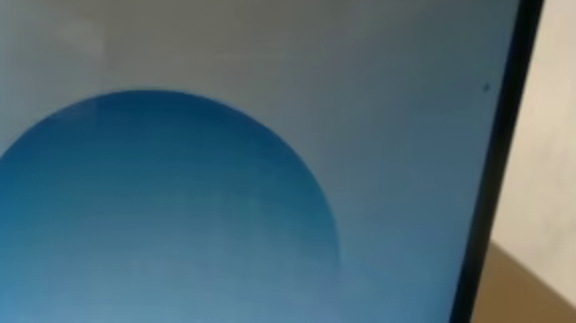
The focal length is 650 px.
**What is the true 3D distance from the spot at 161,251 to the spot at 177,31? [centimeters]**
2.5 cm

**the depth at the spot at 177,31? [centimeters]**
6.8 cm

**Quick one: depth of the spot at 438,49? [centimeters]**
7.2 cm

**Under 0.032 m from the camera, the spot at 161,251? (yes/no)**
no

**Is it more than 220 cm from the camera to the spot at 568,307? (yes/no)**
no

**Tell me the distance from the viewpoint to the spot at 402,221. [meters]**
0.077 m

